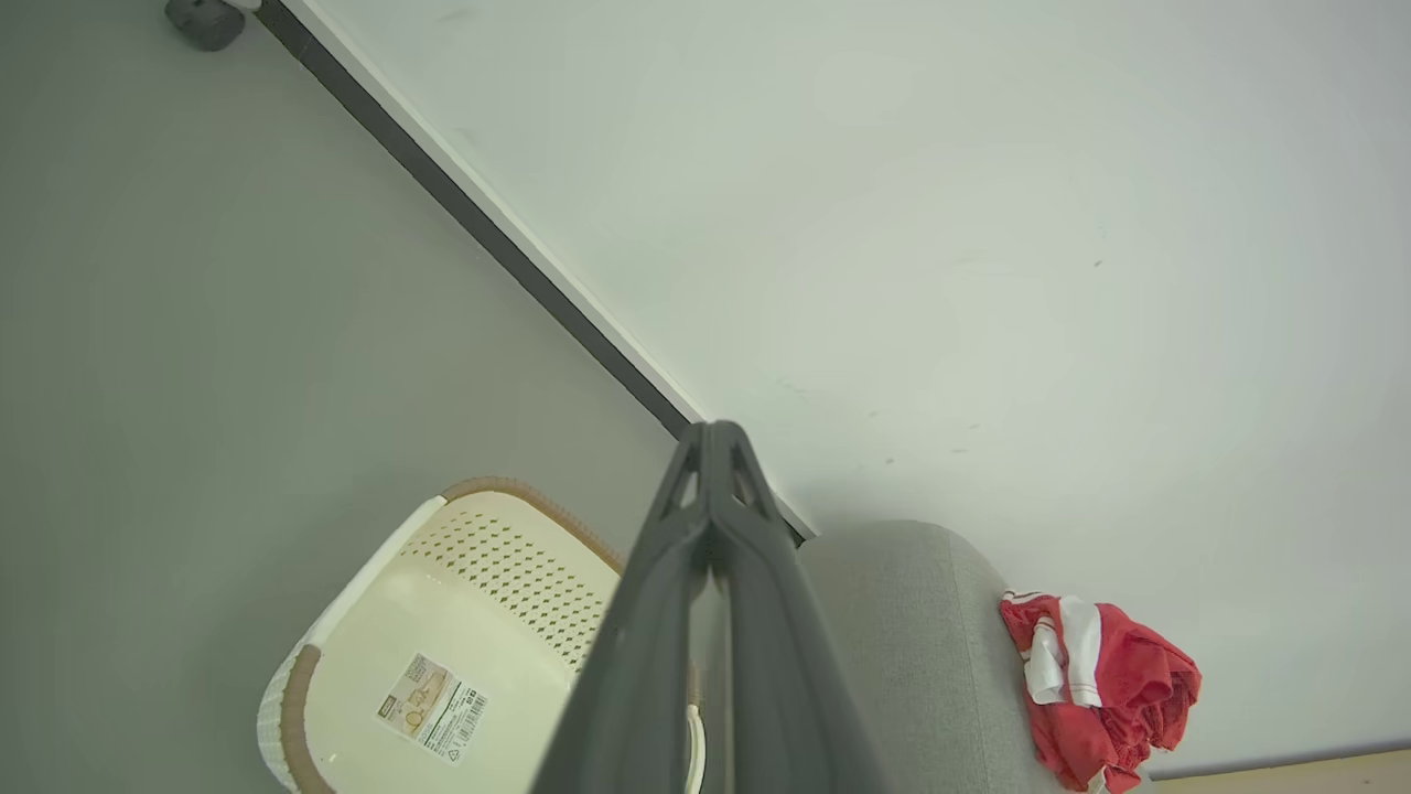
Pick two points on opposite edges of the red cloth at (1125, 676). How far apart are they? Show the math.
True size ≈ 17.1 cm
Endpoints: (1026, 702), (1191, 660)
Size in the image = √((1191 − 1026)² + (702 − 660)²) = 170 px
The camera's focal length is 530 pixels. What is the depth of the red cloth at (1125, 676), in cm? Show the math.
Distance = focal length × true size ÷ size in the image = 530 × 17.1 ÷ 170 = 53.3 cm
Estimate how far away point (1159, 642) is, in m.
0.531
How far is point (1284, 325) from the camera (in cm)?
58.6
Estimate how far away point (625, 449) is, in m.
0.759
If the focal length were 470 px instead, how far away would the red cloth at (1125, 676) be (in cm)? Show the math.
Distance = focal length × true size ÷ size in the image = 470 × 17.1 ÷ 170 = 47.3 cm
